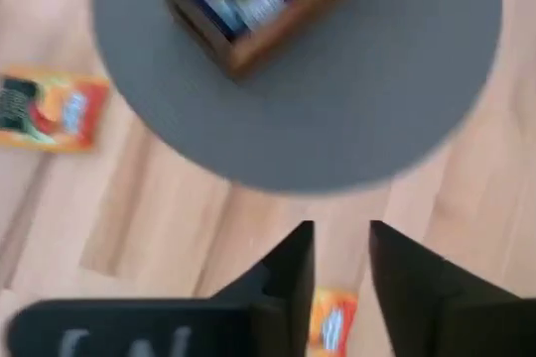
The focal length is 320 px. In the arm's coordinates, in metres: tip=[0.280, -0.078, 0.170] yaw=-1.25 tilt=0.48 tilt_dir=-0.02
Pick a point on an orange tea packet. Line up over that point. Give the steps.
Orange tea packet: pixel (50, 102)
Where the gripper would land: (291, 223)
Gap right in the picture ~ -0.193 m
Gap up in the picture ~ 0.095 m
Picture right, in the arm's axes = (cos(yaw), sin(yaw)) = (cos(-1.25), sin(-1.25)) = (0.315, -0.949)
Picture up, in the arm's axes = (-sin(yaw), cos(yaw)) = (0.949, 0.315)
Move = gap right * picture right + gap up * picture up = -0.193 * (0.315, -0.949) + 0.095 * (0.949, 0.315) = (0.029, 0.213) m
Goal = tip + move = (0.280, -0.078) + (0.029, 0.213) = (0.309, 0.135) m
Distance to move = sqrt(0.029**2 + 0.213**2) = 0.215 m
Lined up before moving (within 0.02 m)? 0.215 >= 0.02, so no
